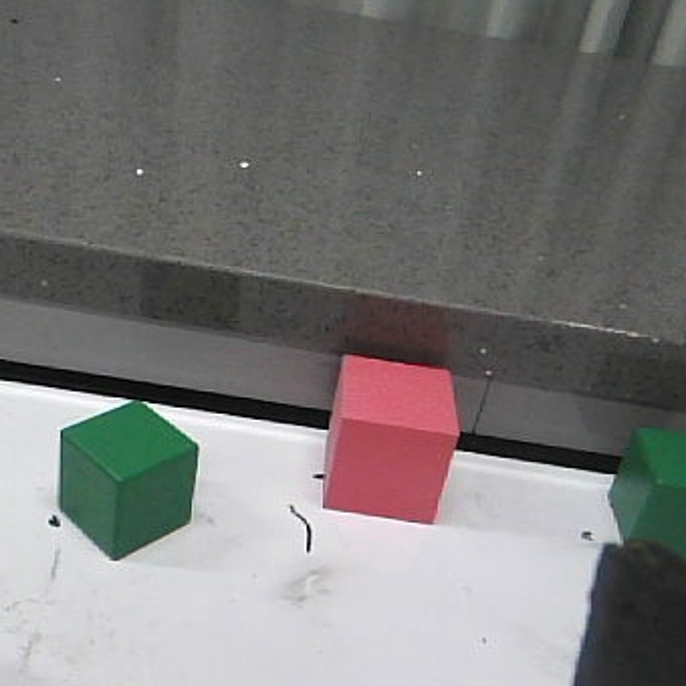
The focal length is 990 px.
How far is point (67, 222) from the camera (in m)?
0.543
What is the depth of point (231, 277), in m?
0.529
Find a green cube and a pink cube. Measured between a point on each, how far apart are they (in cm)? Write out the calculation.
Green cube: at (128, 467), depth ≈ 45.0 cm
Pink cube: at (392, 432), depth ≈ 48.7 cm
Gap across the image ≈ 12.5 cm
Depth gap = 48.7 - 45.0 = 3.7 cm
Straight-line distance = sqrt(gap across the image^2 + depth gap^2) = sqrt(12.5^2 + 3.7^2) = 13.0 cm
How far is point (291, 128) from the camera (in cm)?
71.9
